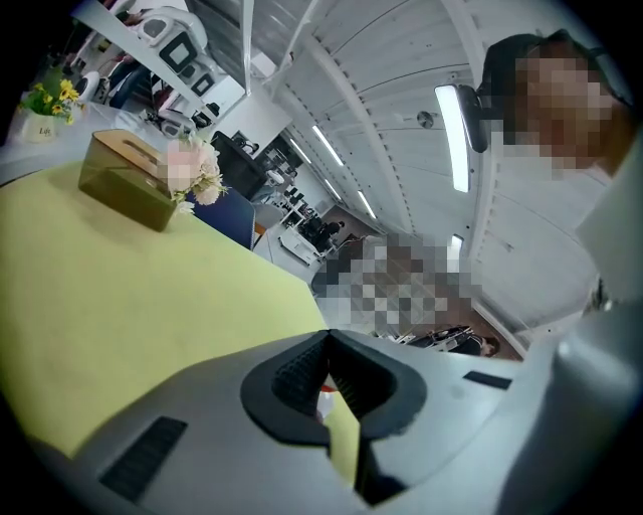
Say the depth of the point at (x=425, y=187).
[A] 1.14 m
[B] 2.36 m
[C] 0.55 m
B
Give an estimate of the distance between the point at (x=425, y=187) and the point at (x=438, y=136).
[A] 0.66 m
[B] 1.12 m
B
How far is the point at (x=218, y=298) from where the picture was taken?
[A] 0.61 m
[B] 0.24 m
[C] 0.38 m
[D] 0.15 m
B
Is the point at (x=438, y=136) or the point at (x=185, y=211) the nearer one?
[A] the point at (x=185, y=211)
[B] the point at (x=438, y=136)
A
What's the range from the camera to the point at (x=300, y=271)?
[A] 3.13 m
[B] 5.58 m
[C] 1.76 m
A
